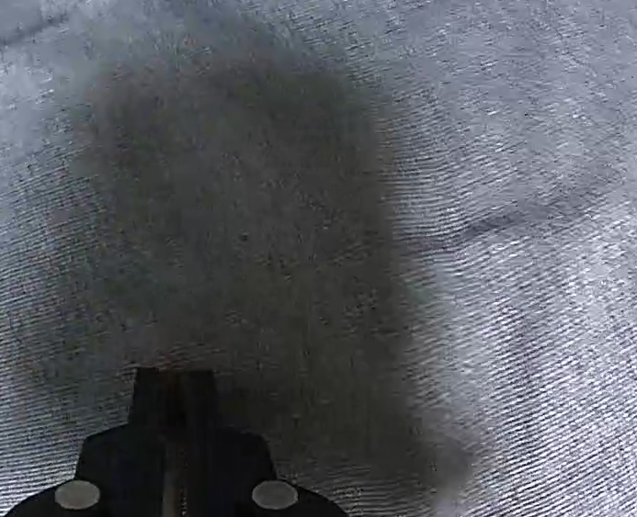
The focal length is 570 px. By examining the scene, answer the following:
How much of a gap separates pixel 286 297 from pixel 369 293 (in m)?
0.020

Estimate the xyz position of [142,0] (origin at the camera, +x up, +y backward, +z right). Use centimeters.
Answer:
(8.0, -15.5, -5.1)

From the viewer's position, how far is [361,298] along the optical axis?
0.432 feet

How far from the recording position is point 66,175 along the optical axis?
0.142 meters

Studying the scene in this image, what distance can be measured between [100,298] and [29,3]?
10.9cm

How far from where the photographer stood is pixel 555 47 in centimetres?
14.7

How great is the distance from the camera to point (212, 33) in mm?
151

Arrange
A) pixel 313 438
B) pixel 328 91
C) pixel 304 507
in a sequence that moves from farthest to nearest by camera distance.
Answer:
pixel 328 91, pixel 313 438, pixel 304 507

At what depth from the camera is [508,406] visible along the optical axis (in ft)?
0.407

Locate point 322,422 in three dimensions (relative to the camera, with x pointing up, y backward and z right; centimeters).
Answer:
(-3.7, -12.5, 0.2)

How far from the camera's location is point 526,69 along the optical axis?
0.477 feet

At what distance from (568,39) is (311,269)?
0.103 metres

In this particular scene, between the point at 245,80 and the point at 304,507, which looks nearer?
the point at 304,507

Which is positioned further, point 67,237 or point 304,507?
point 67,237

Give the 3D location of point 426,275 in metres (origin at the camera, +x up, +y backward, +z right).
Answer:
(-0.004, -0.132, 0.026)

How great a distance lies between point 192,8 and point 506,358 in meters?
0.129

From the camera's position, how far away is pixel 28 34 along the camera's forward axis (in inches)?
6.11

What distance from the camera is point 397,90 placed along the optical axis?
145 millimetres

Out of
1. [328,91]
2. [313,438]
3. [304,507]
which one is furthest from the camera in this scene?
[328,91]

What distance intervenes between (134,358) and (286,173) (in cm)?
5.9

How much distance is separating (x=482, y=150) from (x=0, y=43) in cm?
15.3

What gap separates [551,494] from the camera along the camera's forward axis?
11.9 cm
